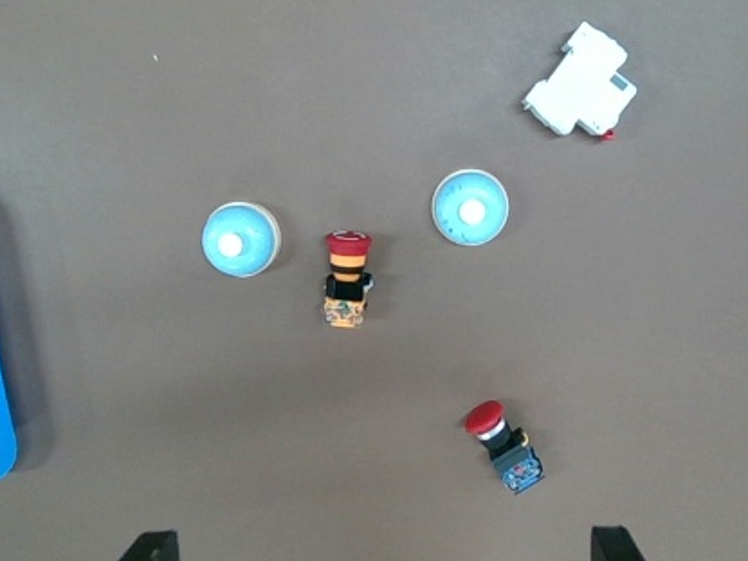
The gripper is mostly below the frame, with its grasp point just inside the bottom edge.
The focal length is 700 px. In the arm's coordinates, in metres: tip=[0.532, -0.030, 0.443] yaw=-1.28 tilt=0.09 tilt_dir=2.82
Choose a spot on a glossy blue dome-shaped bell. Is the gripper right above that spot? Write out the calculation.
Glossy blue dome-shaped bell: pixel (240, 231)
Going straight down, the gripper lands at: (439, 259)
Offset right in the picture ≈ -0.160 m
Offset up in the picture ≈ 0.030 m
Picture right, in the arm's axes = (cos(yaw), sin(yaw)) = (cos(-1.28), sin(-1.28)) = (0.287, -0.958)
Picture up, in the arm's axes = (-sin(yaw), cos(yaw)) = (0.958, 0.287)
Move = offset right × picture right + offset up × picture up = -0.160 × (0.287, -0.958) + 0.030 × (0.958, 0.287) = (-0.017, 0.162) m
Goal = tip + move = (0.532, -0.030) + (-0.017, 0.162) = (0.515, 0.132) m
Distance to move = √((-0.017)² + 0.162²) = 0.163 m
Lined up (within 0.02 m)? 0.163 ≥ 0.02, so no
